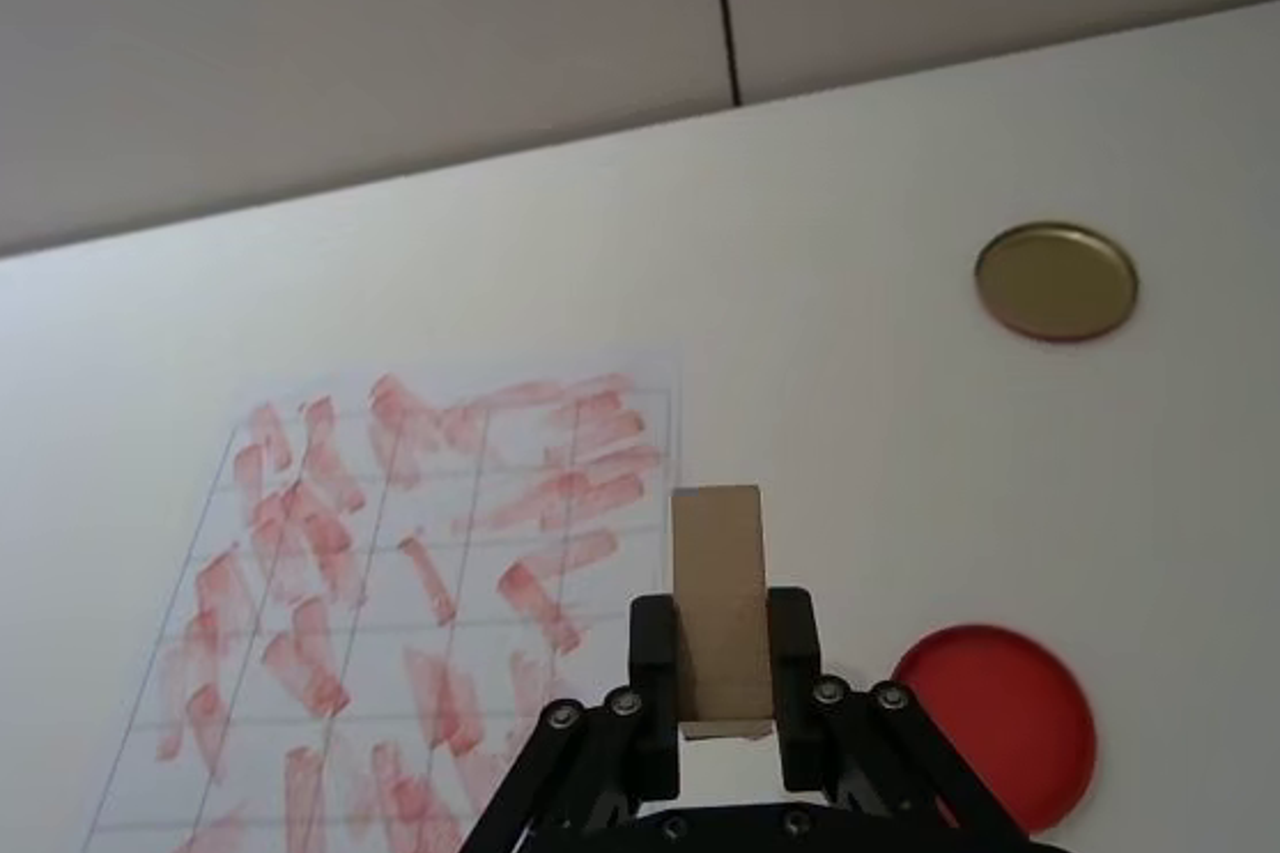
How far does the camera sit from the brass-coloured disc at [1055, 279]?
a. 38.7 centimeters
b. 56.5 centimeters
a
I'd like to know the width of the stamp at [720, 580].
1.5 centimeters
Judging by the image, how wide do you think the brass-coloured disc at [1055, 279] is?
a. 3.4 centimeters
b. 25.0 centimeters
c. 12.9 centimeters
d. 6.6 centimeters
d
